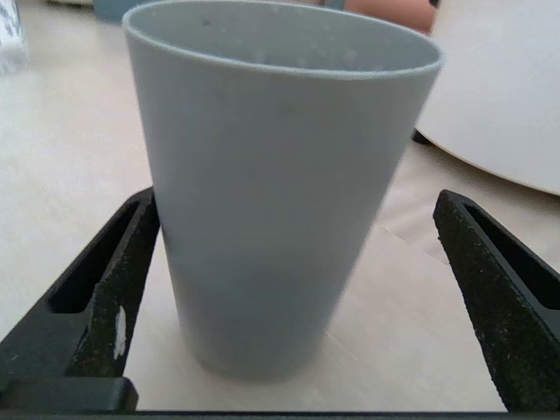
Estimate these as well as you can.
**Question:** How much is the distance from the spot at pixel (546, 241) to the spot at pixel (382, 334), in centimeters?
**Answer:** 14.4 cm

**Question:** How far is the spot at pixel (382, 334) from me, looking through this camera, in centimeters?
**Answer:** 17.0 cm

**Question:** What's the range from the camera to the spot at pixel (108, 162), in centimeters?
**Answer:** 27.7 cm

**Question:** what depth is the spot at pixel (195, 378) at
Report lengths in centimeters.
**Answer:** 14.3 cm

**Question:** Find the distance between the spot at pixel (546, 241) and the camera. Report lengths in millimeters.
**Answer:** 242 mm

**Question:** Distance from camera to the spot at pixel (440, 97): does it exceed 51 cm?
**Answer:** no

